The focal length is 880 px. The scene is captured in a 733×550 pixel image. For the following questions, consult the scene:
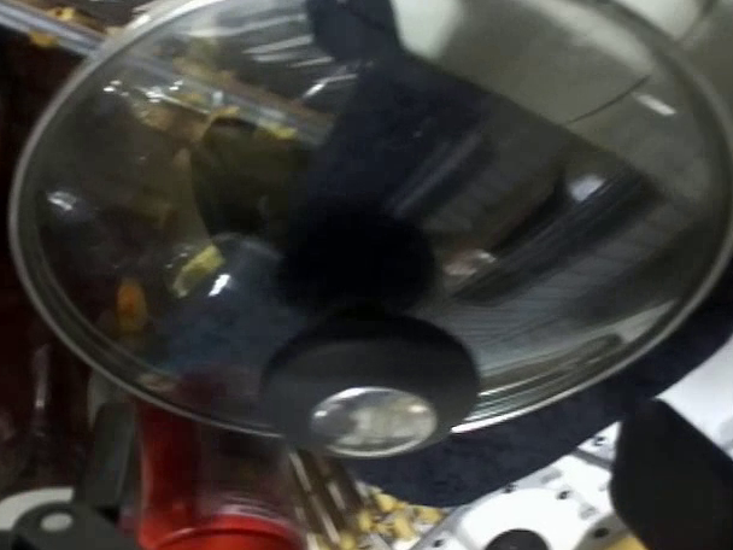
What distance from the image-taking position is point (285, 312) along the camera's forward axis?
0.828 feet

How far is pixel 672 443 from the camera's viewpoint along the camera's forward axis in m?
0.149

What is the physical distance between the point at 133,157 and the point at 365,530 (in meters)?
0.215

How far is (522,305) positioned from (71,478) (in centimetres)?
14.4

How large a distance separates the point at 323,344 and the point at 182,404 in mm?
101

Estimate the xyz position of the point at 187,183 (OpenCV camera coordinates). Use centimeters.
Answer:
(-4.7, -2.4, 22.9)

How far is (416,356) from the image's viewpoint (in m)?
0.205

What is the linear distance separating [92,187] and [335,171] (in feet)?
0.207

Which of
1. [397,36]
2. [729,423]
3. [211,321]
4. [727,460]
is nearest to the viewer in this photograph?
[727,460]

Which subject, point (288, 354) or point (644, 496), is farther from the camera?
point (288, 354)

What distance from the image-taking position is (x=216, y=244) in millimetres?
241

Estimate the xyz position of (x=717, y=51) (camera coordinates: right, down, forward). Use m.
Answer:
(0.126, -0.081, 0.355)

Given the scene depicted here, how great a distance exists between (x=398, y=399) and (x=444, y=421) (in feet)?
0.051

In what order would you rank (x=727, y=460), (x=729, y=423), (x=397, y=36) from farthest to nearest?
(x=729, y=423) → (x=397, y=36) → (x=727, y=460)

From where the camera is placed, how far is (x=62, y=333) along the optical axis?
0.250 m

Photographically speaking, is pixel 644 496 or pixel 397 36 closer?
pixel 644 496

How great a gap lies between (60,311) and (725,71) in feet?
0.859

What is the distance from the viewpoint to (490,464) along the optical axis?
0.324 metres

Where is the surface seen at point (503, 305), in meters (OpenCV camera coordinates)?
(0.039, 0.009, 0.268)

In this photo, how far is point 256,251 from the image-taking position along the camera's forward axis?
0.786 ft

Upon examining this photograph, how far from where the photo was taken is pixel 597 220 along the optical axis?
0.252 m

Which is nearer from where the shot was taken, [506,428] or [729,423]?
[506,428]

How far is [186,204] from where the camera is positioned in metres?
0.234
